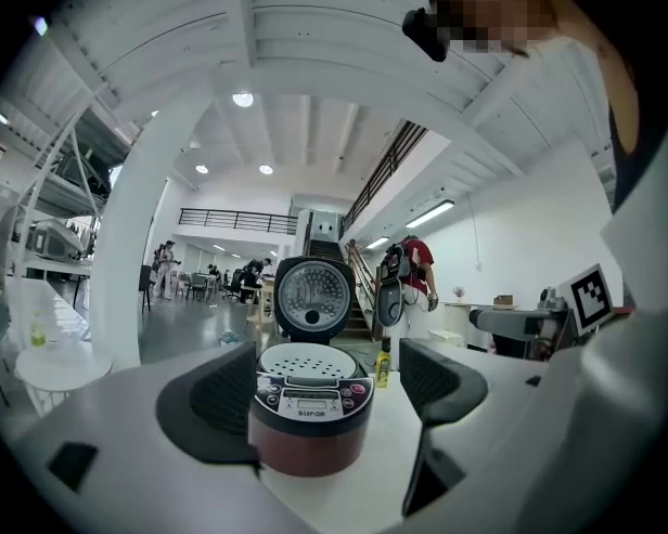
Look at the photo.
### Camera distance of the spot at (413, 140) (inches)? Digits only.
79

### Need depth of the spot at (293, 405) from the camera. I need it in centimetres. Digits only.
19

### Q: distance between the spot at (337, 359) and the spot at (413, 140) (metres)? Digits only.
2.98

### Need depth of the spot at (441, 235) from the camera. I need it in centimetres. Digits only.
288

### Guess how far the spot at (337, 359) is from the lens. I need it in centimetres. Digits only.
44

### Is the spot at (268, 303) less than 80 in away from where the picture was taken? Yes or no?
no

